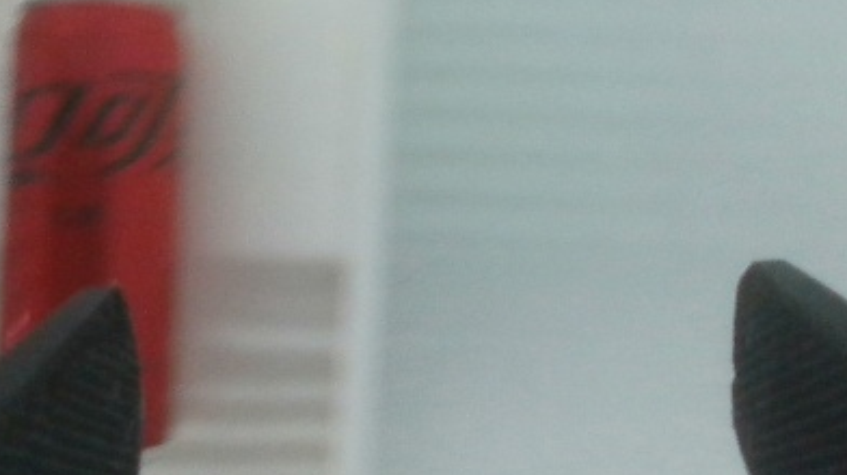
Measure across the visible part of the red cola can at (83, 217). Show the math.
Actual span ≈ 4.9 cm
Edge pixels: (7, 213), (178, 223)
Span in pixels = √((178 - 7)² + (223 - 213)²) = 171 px
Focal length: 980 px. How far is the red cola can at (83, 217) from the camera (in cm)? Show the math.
Distance = focal length · actual span / span in pixels = 980 · 4.9 / 171 = 28.1 cm
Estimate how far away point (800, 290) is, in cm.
10.5
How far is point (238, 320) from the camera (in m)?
0.352
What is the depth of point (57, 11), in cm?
28.2
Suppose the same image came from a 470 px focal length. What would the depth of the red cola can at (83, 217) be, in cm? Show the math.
Distance = focal length · actual span / span in pixels = 470 · 4.9 / 171 = 13.5 cm
